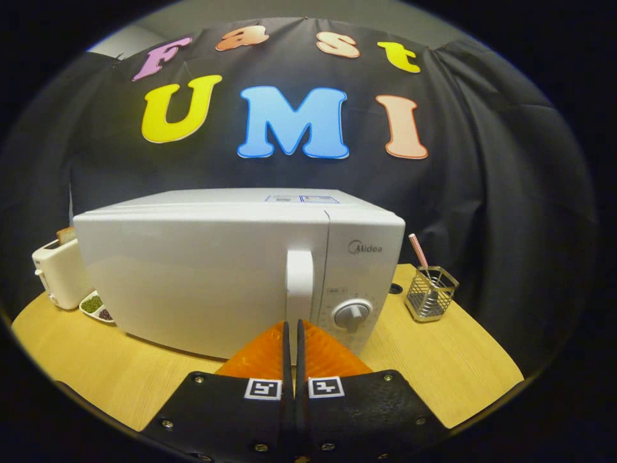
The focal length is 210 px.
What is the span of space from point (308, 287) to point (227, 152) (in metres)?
0.569

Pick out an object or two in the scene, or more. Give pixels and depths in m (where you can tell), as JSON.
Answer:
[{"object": "upright white door handle", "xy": [299, 283], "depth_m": 0.155}, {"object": "round knob", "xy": [351, 315], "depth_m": 0.195}, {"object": "white toaster", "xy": [58, 273]}, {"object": "white microwave", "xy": [209, 271], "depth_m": 0.173}, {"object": "wire mesh holder", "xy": [430, 294]}, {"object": "wooden table", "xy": [454, 366]}]

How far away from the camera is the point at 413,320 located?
0.364 meters

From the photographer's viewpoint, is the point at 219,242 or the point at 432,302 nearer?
the point at 219,242

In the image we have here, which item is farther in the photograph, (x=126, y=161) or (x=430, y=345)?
(x=126, y=161)

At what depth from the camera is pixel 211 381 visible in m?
0.060

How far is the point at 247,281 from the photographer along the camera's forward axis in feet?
0.588

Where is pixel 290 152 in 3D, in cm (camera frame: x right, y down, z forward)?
(-5.0, -26.7, 58.1)

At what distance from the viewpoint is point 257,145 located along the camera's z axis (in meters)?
0.565

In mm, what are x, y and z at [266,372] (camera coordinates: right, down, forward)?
(-19, 77, 78)

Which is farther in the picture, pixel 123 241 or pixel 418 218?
pixel 418 218

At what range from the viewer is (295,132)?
568 millimetres

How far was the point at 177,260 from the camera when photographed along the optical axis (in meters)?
0.167

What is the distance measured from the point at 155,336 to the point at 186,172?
542 millimetres

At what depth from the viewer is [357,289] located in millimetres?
194

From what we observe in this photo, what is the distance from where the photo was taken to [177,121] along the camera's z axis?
0.502 metres

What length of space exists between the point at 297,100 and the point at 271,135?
166 mm

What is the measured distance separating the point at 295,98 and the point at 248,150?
25.5 cm
